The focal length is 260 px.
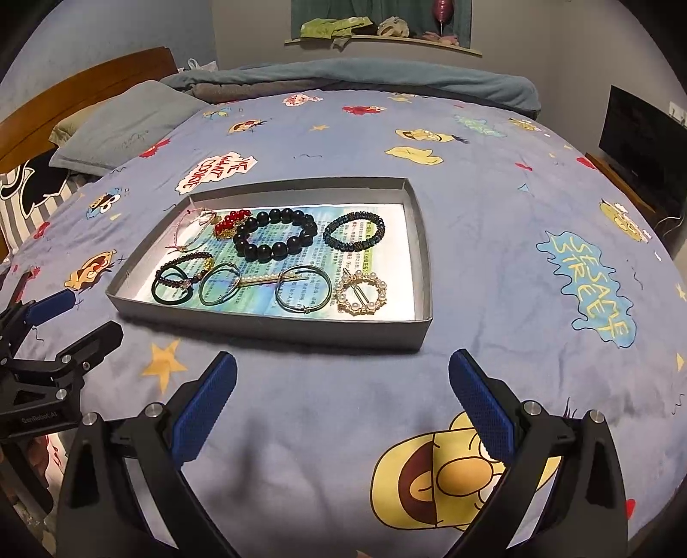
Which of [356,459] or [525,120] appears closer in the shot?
[356,459]

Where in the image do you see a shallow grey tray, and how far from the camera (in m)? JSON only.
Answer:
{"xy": [275, 329], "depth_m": 0.167}

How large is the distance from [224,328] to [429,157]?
0.402m

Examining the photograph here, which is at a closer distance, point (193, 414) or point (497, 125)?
point (193, 414)

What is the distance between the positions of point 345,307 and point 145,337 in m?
0.188

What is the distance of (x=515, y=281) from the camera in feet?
0.677

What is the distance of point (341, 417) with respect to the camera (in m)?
0.148

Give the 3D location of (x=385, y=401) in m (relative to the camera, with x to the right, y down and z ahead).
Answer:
(0.028, 0.074, 0.150)

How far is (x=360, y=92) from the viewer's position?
2.809ft

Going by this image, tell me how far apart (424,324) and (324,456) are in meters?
0.101

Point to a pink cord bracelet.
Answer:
(193, 230)

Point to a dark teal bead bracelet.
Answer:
(354,232)

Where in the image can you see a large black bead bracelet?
(275,234)

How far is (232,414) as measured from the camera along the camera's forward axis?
15.5 cm

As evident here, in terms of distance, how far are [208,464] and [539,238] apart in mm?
389

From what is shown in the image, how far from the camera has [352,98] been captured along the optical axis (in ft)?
2.574

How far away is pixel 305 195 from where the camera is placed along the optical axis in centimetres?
30.1

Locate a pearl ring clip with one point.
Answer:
(361,292)

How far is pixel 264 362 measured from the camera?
0.577 feet

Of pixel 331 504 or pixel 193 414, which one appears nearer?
pixel 193 414

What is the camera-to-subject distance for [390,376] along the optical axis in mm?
159

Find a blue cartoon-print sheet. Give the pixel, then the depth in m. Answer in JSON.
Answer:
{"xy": [515, 215], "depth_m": 0.277}

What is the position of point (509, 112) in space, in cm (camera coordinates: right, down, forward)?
(70.1, -69.8, 75.4)
